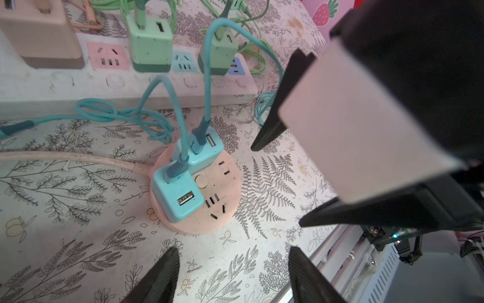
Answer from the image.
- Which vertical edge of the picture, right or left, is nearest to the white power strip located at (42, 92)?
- Left.
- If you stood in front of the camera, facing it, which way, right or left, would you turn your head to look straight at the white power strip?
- Right.
